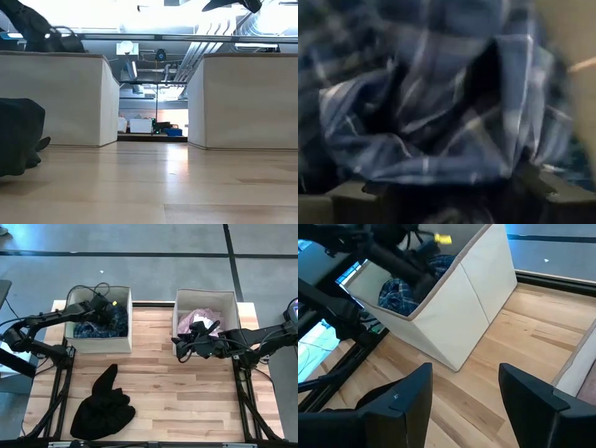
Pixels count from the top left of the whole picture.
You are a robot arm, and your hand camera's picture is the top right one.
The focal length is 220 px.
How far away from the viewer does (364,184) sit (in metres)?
0.062

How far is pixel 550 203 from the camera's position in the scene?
57 millimetres

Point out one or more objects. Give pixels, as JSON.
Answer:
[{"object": "blue-white plaid shirt", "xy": [434, 126]}]

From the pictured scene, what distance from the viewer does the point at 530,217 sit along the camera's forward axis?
0.217 ft

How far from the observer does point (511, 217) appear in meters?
0.077

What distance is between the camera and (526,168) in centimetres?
7.8

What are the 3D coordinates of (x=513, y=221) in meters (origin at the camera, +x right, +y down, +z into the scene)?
(0.022, 0.037, 0.076)

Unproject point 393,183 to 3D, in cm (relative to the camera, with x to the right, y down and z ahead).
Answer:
(-1.7, 2.3, 6.8)

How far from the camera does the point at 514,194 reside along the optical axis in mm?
75

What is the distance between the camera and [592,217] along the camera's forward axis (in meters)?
0.046

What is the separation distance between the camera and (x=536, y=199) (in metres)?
0.063
